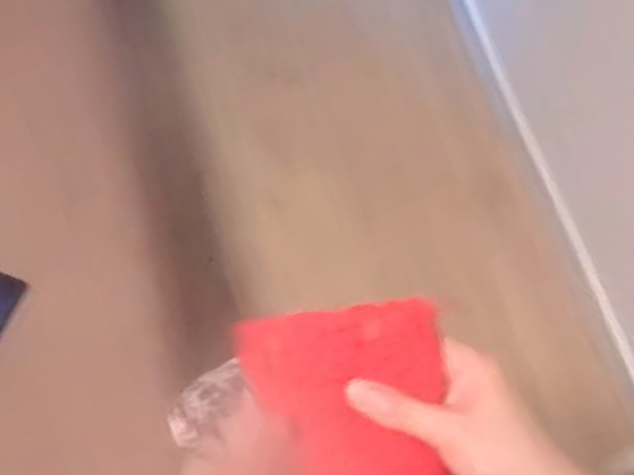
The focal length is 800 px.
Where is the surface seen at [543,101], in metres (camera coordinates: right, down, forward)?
(0.383, -0.231, 1.388)

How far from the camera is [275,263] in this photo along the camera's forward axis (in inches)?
60.17

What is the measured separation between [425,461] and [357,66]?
126.3cm

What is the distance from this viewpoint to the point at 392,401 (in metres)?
0.40

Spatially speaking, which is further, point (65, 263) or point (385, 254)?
point (385, 254)

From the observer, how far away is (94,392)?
0.93 meters

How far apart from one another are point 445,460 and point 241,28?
1438mm

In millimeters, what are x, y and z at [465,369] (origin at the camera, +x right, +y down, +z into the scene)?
(76, 68, 413)

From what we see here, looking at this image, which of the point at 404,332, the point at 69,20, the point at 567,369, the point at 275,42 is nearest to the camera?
the point at 404,332

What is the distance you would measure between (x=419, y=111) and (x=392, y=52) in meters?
0.15

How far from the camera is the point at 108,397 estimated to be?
3.051ft

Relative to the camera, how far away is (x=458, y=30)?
63.18 inches

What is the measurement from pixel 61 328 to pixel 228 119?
28.53 inches

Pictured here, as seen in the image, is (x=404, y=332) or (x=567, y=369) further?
(x=567, y=369)

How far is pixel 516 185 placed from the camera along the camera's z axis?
147.9 centimetres

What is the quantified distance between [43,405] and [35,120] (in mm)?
363

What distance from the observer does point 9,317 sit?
90.4 cm

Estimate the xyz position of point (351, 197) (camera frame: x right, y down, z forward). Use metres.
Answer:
(0.063, -0.075, 1.524)

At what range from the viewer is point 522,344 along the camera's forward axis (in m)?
1.42

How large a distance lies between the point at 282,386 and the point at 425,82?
123.7 cm

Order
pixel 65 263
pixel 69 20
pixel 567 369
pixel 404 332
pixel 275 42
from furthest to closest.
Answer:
pixel 275 42 → pixel 567 369 → pixel 69 20 → pixel 65 263 → pixel 404 332

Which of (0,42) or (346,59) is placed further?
(346,59)

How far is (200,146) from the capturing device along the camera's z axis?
60.55 inches
